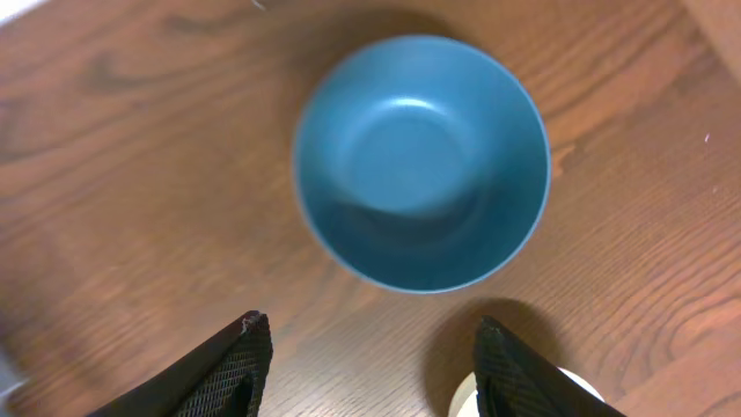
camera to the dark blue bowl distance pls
approximately 0.307 m
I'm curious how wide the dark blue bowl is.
approximately 0.169 m
